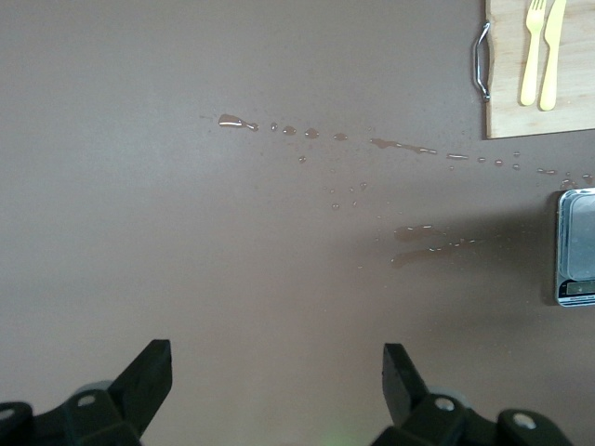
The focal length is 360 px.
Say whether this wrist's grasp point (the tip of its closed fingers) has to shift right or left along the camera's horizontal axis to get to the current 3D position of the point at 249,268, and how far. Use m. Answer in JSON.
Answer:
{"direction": "left", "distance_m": 0.077}

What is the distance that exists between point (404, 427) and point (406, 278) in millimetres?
561

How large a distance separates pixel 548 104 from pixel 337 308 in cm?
47.3

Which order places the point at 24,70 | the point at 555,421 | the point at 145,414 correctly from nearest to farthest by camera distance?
the point at 145,414, the point at 24,70, the point at 555,421

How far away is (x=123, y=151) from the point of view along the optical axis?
0.584 m

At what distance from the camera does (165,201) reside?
60.0 centimetres

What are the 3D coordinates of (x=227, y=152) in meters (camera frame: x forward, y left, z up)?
(0.586, 0.119, 0.121)

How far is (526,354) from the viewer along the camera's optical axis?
2.156 feet

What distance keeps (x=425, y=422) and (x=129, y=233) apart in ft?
1.995

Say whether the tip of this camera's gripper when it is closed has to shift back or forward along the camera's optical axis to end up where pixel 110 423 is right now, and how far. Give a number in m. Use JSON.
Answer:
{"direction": "back", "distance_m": 0.070}

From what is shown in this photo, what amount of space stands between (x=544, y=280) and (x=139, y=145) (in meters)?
0.729

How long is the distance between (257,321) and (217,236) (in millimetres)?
169

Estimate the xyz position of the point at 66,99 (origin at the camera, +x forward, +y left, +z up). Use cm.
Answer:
(56.8, 37.2, 20.2)

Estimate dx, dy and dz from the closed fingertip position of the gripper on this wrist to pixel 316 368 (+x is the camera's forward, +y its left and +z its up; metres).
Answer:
(0.494, -0.040, -0.197)

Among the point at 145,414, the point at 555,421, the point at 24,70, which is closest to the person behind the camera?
the point at 145,414

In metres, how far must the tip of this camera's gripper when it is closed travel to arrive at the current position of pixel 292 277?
0.463

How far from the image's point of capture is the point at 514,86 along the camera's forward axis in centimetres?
55.6

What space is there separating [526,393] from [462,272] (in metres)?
0.276

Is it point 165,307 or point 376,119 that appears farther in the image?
point 165,307

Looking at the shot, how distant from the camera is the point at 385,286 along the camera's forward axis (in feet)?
2.071

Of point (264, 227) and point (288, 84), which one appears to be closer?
point (288, 84)

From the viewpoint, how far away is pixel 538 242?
0.618 m

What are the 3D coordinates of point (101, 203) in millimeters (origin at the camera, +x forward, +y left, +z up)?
(599, 332, 40)

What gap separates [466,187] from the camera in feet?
1.967

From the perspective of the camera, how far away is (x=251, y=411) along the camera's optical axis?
673 mm

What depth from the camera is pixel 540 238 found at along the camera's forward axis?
24.28 inches

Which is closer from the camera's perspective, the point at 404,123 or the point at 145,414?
the point at 145,414
